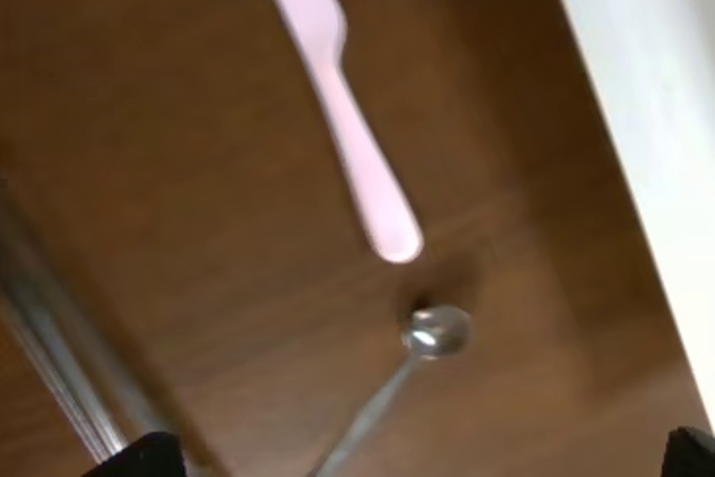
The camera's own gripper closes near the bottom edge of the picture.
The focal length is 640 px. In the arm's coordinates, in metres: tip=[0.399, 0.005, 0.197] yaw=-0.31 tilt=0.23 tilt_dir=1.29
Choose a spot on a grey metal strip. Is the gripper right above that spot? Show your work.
Grey metal strip: pixel (54, 346)
Spot straight below the gripper: (431, 210)
Error right in the picture ~ -0.185 m
Error up in the picture ~ -0.069 m
Picture right, in the arm's axes = (cos(yaw), sin(yaw)) = (cos(-0.31), sin(-0.31)) = (0.952, -0.305)
Picture up, in the arm's axes = (-sin(yaw), cos(yaw)) = (0.305, 0.952)
Move = error right * picture right + error up * picture up = -0.185 * (0.952, -0.305) + (-0.069) * (0.305, 0.952) = (-0.197, -0.009) m
Goal = tip + move = (0.399, 0.005) + (-0.197, -0.009) = (0.202, -0.004) m
Distance to move = sqrt((-0.197)**2 + (-0.009)**2) = 0.197 m
Lined up (within 0.02 m)? 0.197 >= 0.02, so no
